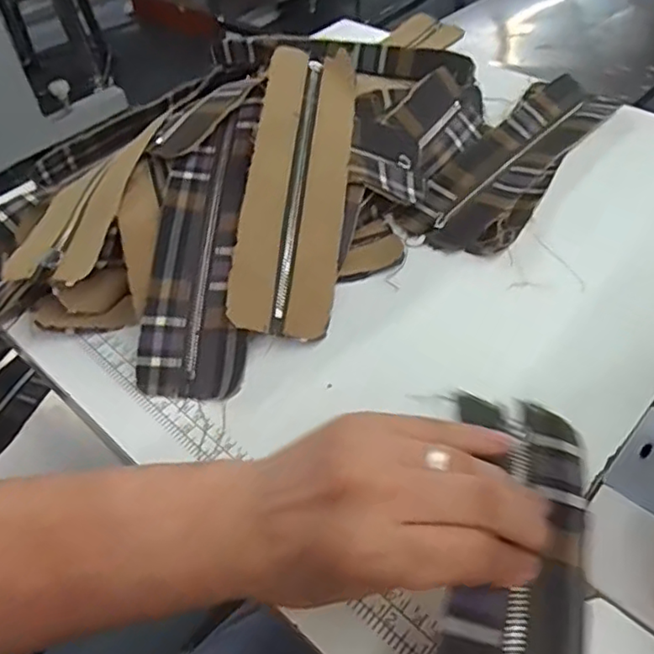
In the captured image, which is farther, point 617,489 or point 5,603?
point 617,489

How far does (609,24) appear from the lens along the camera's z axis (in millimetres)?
1291

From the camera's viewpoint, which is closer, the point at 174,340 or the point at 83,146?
the point at 174,340

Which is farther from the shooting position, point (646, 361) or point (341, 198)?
point (341, 198)

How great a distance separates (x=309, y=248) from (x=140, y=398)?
0.145 meters

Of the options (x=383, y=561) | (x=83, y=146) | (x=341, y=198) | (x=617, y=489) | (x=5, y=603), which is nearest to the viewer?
(x=383, y=561)

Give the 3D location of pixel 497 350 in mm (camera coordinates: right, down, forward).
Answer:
(109, 15, 389)

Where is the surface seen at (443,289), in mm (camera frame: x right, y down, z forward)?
(81, -26, 424)

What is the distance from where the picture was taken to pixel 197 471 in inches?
10.78

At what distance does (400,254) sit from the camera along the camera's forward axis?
442 millimetres

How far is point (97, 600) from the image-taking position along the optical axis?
0.795ft

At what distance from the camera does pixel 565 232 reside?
454 millimetres

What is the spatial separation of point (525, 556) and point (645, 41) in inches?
51.96

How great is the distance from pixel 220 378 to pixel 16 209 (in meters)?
0.226

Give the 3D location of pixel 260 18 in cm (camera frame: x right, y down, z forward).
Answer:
(-24.1, -111.5, 219.7)

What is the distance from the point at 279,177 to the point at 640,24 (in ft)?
3.986

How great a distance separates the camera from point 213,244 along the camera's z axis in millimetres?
405

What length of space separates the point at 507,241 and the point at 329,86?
183 millimetres

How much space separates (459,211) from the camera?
1.553 feet

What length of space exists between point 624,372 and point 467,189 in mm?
193

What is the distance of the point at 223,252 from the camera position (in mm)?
400

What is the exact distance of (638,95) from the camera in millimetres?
1105

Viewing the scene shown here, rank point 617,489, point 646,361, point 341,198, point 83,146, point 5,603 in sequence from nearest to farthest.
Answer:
point 5,603
point 617,489
point 646,361
point 341,198
point 83,146
